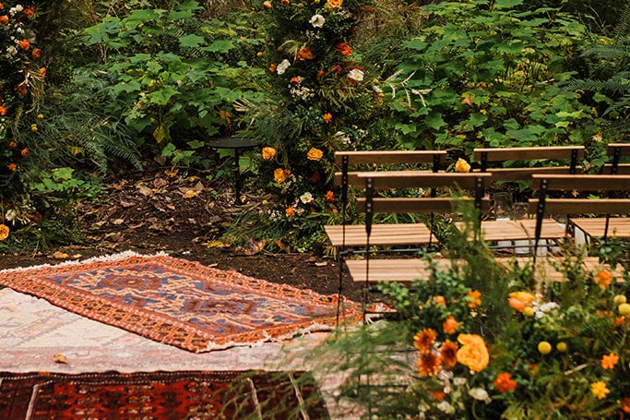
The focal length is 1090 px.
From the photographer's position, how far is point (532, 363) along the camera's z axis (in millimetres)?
4589

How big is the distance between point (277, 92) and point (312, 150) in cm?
59

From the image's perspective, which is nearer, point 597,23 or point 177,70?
point 177,70

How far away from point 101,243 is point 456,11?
4.15m

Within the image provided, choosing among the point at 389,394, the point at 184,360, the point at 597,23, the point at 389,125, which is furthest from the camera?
the point at 597,23

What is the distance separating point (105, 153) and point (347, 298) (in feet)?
13.5

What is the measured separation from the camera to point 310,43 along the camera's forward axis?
26.7ft

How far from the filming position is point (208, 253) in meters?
8.29

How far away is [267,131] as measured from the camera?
823cm

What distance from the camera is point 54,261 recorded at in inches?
311

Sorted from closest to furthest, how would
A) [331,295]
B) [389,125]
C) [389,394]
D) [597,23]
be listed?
[389,394], [331,295], [389,125], [597,23]

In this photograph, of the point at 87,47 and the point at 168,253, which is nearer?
the point at 168,253

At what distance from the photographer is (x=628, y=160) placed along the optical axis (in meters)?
9.55

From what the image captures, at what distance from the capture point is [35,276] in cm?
734

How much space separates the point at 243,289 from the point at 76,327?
1.28 metres

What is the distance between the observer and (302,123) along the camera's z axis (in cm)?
809

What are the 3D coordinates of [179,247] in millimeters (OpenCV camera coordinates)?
(-1056, 295, 8472)

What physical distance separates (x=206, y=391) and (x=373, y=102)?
12.3 ft

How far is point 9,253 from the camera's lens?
8.08 meters

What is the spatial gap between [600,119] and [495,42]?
44.8 inches

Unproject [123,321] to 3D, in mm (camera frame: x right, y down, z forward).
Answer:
(-1129, 657, 6392)

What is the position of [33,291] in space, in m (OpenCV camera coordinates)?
(-1.82, 0.53, 6.97)
